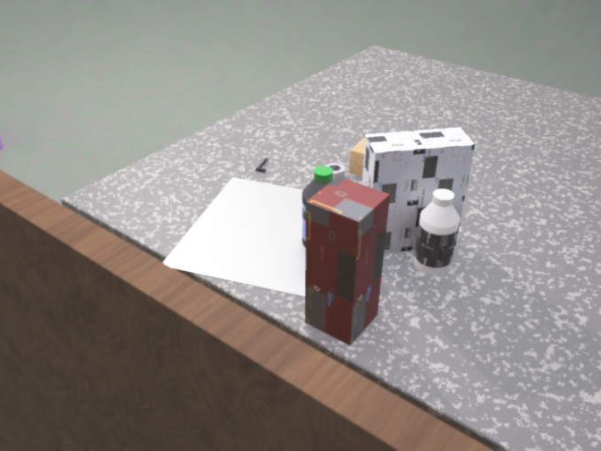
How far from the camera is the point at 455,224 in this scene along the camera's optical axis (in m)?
0.895

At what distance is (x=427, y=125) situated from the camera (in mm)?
1382

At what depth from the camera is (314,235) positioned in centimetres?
75.4

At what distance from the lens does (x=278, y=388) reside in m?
0.236

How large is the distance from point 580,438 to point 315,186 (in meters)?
0.496

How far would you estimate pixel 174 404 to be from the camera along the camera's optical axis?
0.310 m

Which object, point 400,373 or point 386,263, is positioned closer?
point 400,373

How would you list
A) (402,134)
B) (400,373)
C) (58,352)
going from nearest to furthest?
(58,352) → (400,373) → (402,134)

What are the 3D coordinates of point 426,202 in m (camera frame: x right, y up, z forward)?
(0.199, 0.036, 0.939)

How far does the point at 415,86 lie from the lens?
157.6 centimetres

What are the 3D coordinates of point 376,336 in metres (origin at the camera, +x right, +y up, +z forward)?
(0.106, -0.155, 0.835)

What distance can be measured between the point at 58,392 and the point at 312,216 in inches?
15.06

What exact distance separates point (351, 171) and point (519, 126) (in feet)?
1.499

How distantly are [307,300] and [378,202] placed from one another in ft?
0.603

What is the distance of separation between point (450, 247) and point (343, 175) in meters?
0.326

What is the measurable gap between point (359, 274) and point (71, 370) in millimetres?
429

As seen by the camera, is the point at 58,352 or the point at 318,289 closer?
the point at 58,352

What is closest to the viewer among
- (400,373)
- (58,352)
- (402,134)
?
(58,352)

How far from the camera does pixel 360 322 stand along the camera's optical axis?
2.687 feet

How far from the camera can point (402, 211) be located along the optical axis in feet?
3.090

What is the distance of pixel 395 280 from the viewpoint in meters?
0.932

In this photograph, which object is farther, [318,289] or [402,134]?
[402,134]

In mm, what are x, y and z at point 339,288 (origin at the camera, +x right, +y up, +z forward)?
(51, -82, 773)
